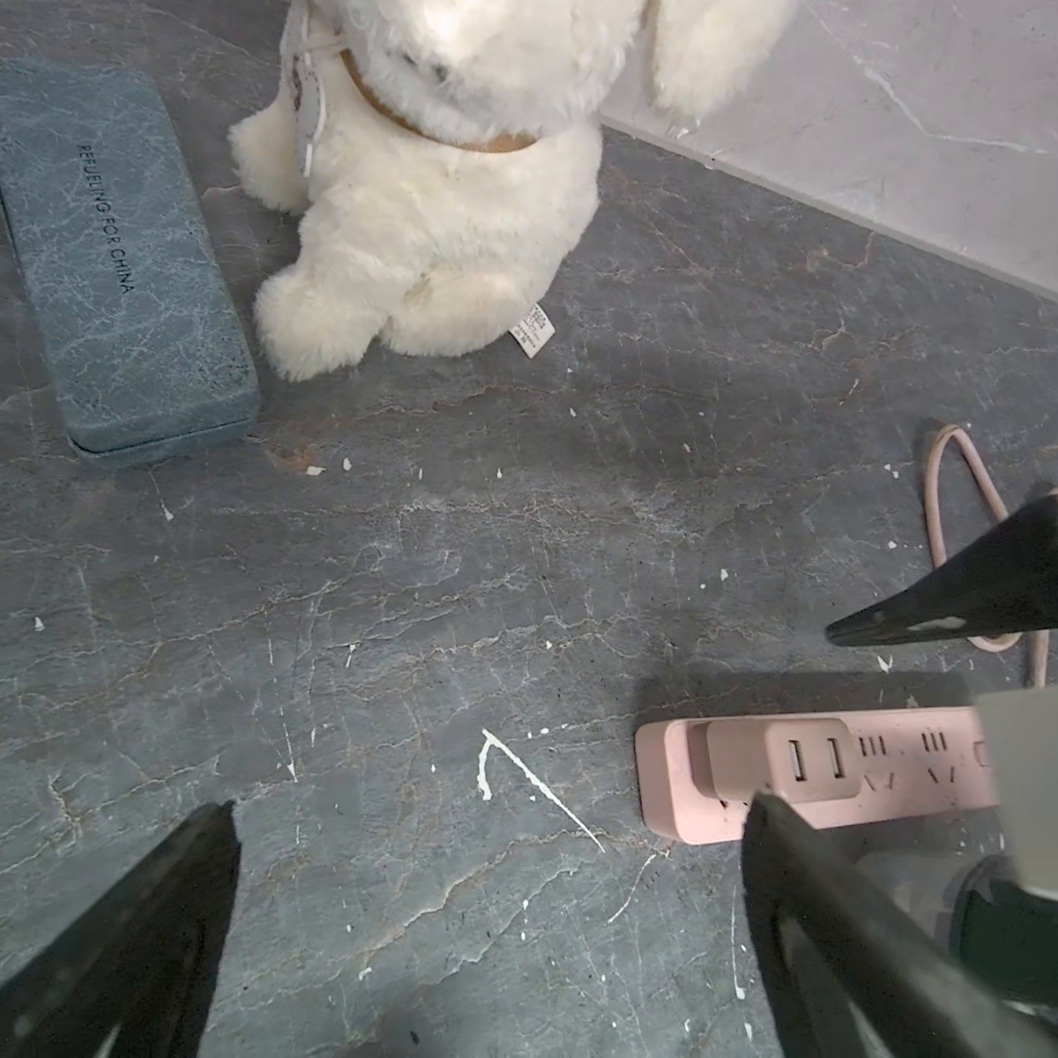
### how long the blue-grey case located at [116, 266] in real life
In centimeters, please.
around 16.1cm

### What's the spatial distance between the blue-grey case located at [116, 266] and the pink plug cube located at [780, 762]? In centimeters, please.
around 29.6cm

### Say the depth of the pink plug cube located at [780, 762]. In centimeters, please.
around 20.7cm

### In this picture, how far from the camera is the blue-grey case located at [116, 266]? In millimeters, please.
around 224mm

